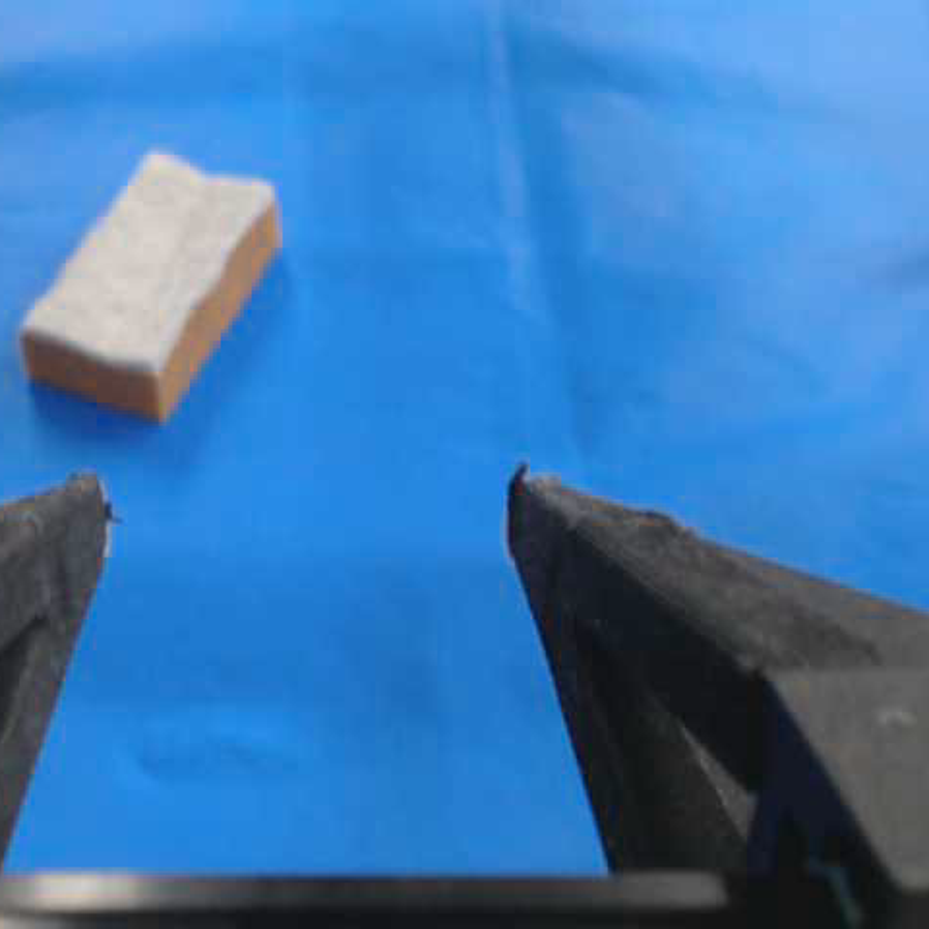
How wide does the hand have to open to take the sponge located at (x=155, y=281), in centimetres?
About 6.1 cm.
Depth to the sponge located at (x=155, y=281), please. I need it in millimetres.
About 441 mm.
